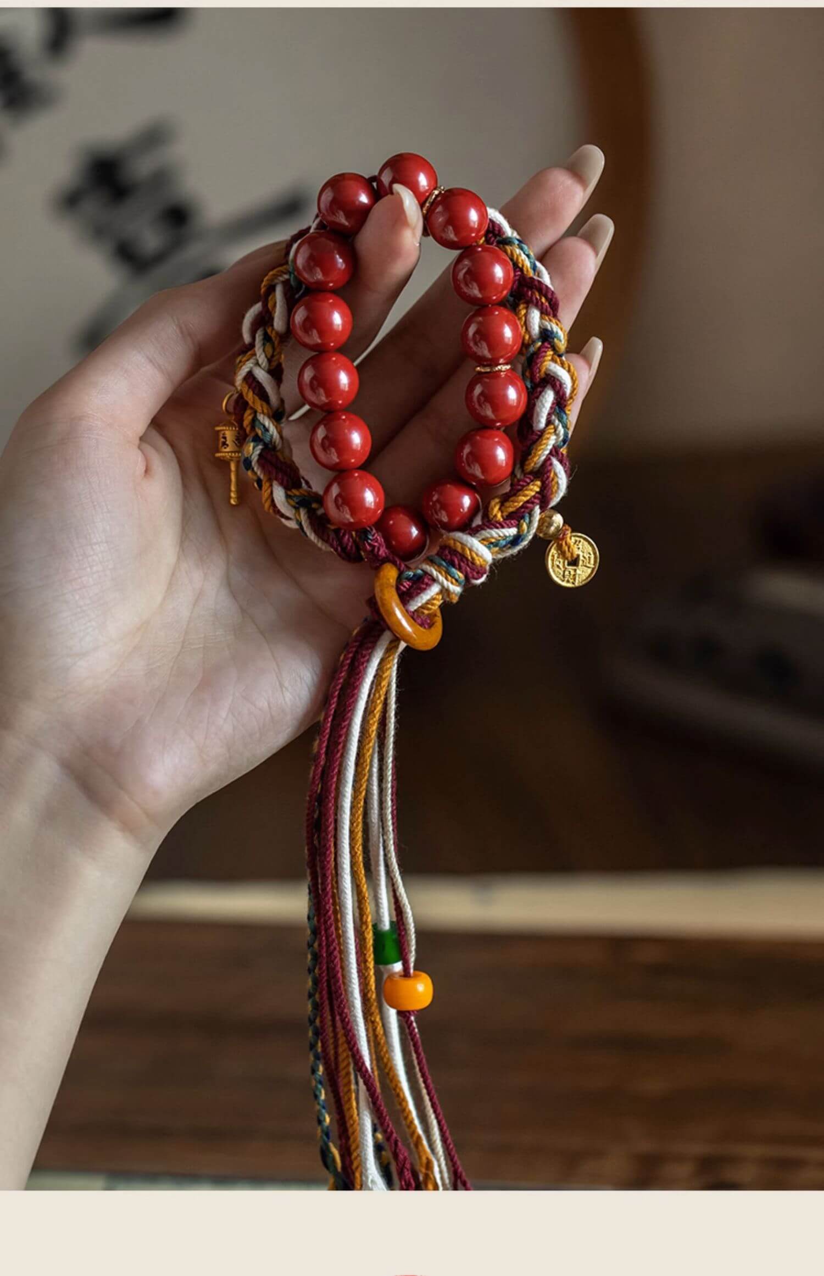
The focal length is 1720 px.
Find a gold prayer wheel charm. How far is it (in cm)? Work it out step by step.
Location: (230, 454)
Endpoints: (227, 421), (235, 504)
Span in pixels = sqrt((235 - 227)^2 + (504 - 421)^2) = 83 px
True span ≈ 1.8 cm
Depth = focal length * true span / span in pixels = 1720 * 1.8 / 83 = 37.3 cm
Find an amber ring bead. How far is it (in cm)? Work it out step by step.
Location: (402, 614)
Endpoints: (375, 573), (430, 650)
Span in pixels = sqrt((430 - 375)^2 + (650 - 573)^2) = 95 px
True span ≈ 1.9 cm
Depth = focal length * true span / span in pixels = 1720 * 1.9 / 95 = 34.4 cm
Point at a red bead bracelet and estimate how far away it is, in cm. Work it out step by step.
Location: (402, 612)
Endpoints: (363, 1187), (425, 161)
Span in pixels = sqrt((425 - 363)^2 + (1187 - 161)^2) = 1028 px
True span ≈ 21.4 cm
Depth = focal length * true span / span in pixels = 1720 * 21.4 / 1028 = 35.8 cm
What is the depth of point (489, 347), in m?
0.35
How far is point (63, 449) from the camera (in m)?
0.36
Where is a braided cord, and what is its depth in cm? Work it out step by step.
Location: (500, 512)
Endpoints: (236, 420), (565, 443)
Span in pixels = sqrt((565 - 236)^2 + (443 - 420)^2) = 330 px
True span ≈ 6.9 cm
Depth = focal length * true span / span in pixels = 1720 * 6.9 / 330 = 36.0 cm
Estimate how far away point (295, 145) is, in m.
0.52
